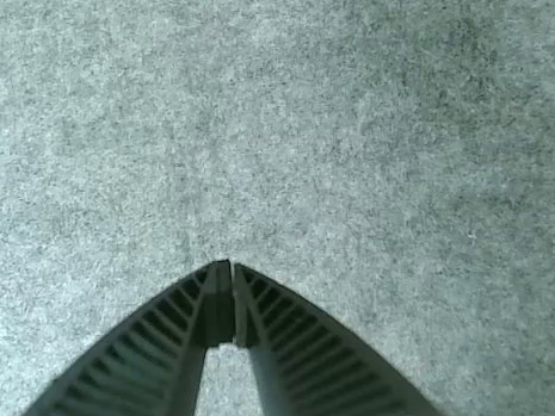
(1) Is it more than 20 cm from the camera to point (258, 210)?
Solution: Yes.
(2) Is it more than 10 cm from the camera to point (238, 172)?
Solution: Yes.
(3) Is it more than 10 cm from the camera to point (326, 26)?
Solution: Yes.
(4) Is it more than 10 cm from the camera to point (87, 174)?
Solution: Yes.
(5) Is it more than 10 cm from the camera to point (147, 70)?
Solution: Yes.
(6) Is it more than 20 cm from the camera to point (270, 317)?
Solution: No.
